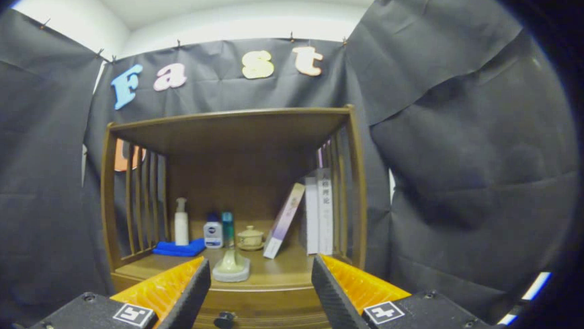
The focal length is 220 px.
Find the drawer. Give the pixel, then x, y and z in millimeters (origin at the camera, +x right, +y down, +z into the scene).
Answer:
(262, 316), at (-45, 348, 326)

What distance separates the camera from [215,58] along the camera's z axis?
118.2 centimetres

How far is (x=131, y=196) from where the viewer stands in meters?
0.448

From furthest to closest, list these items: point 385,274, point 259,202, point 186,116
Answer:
1. point 385,274
2. point 259,202
3. point 186,116

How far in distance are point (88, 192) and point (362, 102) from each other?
1719 millimetres

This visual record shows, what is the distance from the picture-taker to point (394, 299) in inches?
2.96

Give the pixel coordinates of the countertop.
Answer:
(275,273)

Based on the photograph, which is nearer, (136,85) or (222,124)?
(222,124)

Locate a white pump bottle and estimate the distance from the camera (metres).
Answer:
(181, 223), 0.612 metres

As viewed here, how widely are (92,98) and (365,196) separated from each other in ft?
5.403

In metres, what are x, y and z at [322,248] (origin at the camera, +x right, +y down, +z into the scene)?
(0.085, 0.249, 0.524)

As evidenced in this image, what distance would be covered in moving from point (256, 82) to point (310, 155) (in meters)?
0.723

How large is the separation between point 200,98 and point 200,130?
0.796m

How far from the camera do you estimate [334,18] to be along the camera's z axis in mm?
1408

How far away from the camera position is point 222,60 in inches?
46.70

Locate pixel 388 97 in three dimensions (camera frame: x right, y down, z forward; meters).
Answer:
(0.478, -0.371, 0.926)

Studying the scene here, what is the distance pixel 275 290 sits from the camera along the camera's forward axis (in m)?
0.338

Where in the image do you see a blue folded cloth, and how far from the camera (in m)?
(179, 249), 0.520 m

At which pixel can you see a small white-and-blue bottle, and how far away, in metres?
(214, 231), 0.629 metres

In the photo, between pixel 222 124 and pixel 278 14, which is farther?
pixel 278 14

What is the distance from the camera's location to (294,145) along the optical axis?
0.670m

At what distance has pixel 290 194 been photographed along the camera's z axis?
0.554m

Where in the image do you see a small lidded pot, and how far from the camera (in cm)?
(250, 238), 60.4 cm
